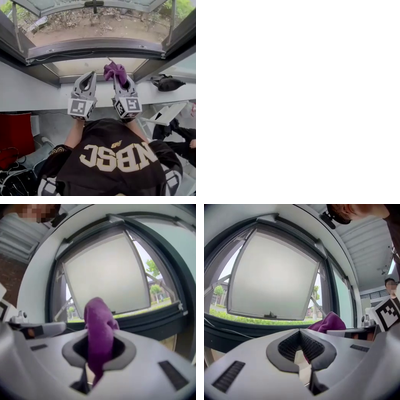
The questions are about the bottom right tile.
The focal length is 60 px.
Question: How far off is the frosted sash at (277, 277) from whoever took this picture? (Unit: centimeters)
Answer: 43.1 centimeters

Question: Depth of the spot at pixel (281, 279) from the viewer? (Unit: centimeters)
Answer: 45.4 centimeters

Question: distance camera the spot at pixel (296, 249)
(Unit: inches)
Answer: 17.7 inches

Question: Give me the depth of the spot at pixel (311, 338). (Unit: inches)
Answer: 2.9 inches

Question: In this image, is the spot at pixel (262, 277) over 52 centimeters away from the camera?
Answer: No

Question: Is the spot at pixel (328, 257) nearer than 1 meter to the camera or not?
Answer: Yes

